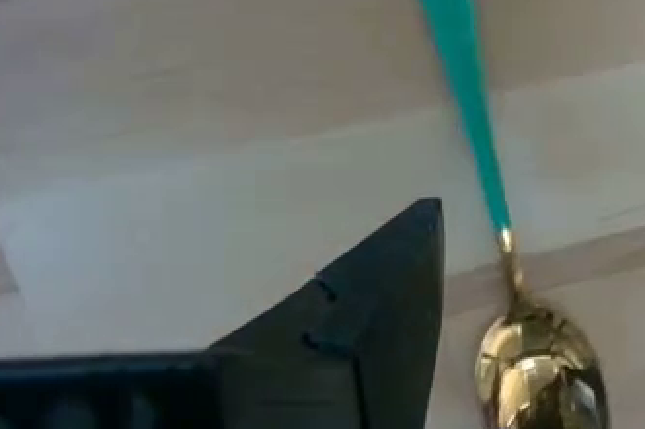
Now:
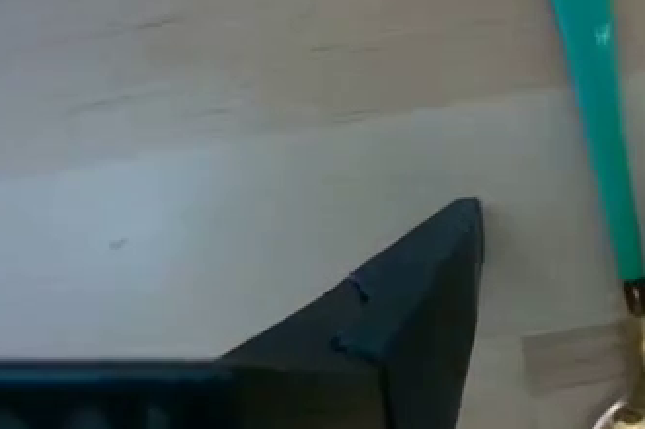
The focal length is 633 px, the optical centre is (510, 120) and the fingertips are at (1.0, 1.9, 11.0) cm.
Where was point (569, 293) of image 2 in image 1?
[464, 245]
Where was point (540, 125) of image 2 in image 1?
[433, 132]
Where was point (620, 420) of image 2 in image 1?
[500, 326]
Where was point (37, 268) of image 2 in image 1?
[69, 258]
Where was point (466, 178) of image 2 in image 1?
[387, 172]
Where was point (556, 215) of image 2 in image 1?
[452, 193]
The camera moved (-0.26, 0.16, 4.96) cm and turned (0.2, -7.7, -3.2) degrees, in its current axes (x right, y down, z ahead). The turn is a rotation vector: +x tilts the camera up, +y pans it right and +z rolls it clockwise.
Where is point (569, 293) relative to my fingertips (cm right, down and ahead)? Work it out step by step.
In image 1: (464, 245)
Lens distortion: small
Corrected for the turn = (464, 245) rotated by (-0.2, 7.7, 3.2) degrees = (542, 247)
Parallax in y = 247 - 293 = -46 px
Pixels from centre = 247 - 120 = 127 px
Depth = (focal length · move down - pixels from centre · move ahead) / parallax = (633 · 0.16 - 127 · 4.96) / (-46) = (101.28 - 629.92) / (-46) = -528.64 / (-46) = 11.5 cm
Right of the camera = (x - centre x) · depth / focal length = (569 - 510) · 11.5 / 633 = 1.1 cm
Down from the camera = (y - centre y) · depth / focal length = (293 - 120) · 11.5 / 633 = 3.1 cm
Offset = (right, down, depth) - fingertips = (1.1, 3.1, 11.5) - (1.0, 1.9, 11.0) = (0.1, 1.2, 0.5) cm
Would the fingertips close on that exact spot? maybe
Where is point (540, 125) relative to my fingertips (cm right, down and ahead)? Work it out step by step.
In image 1: (433, 132)
Lens distortion: small
Corrected for the turn = (433, 132) rotated by (-0.2, 7.7, 3.2) degrees = (518, 132)
Parallax in x = 518 - 540 = -22 px
Pixels from centre = 518 - 510 = 8 px
Depth = (focal length · move right - pixels from centre · move ahead) / parallax = (633 · (-0.26) - 8 · 4.96) / (-22) = (-164.58 - 39.68) / (-22) = -204.26 / (-22) = 9.3 cm
Right of the camera = (x - centre x) · depth / focal length = (540 - 510) · 9.3 / 633 = 0.4 cm
Down from the camera = (y - centre y) · depth / focal length = (125 - 120) · 9.3 / 633 = 0.1 cm
Offset = (right, down, depth) - fingertips = (0.4, 0.1, 9.3) - (1.0, 1.9, 11.0) = (-0.6, -1.8, -1.7) cm
Would the fingertips close on that exact spot? no
